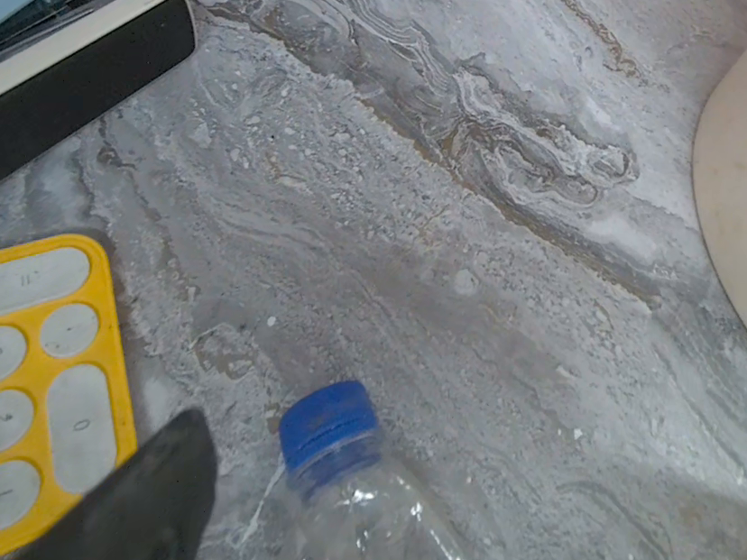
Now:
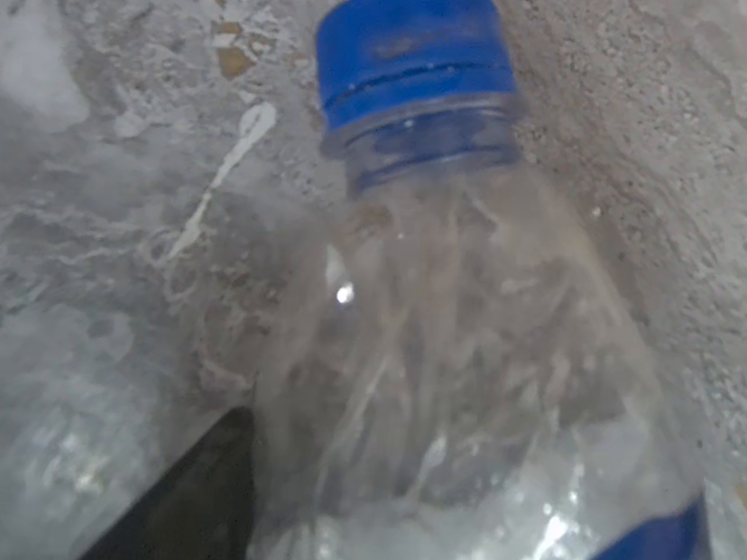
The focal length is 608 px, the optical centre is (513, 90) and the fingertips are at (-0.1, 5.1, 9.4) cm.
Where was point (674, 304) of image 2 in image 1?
[519, 531]
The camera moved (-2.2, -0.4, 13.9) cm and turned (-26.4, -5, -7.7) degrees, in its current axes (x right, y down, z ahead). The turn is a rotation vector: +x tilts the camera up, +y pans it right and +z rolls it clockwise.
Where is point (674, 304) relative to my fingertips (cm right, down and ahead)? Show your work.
Match in image 1: (519, 531)
Lens distortion: small
Corrected for the turn = (519, 531) rotated by (26.4, 5, 7.7) degrees = (535, 194)
Shift in x = 535 - 674 = -139 px
Pixels from centre = 535 - 513 = 22 px
Depth = (focal length * move right - pixels from centre * move ahead) / shift = (608 * (-2.2) - 22 * 13.9) / (-139) = (-1337.6 - 305.8) / (-139) = -1643.4 / (-139) = 11.8 cm
Right of the camera ≈ 3.2 cm
Down from the camera ≈ 3.9 cm
From the fingertips = (right, down, depth) - fingertips = (3.2, 3.9, 11.8) - (-0.1, 5.1, 9.4) = (3.3, -1.2, 2.4) cm
Between the fingers? no
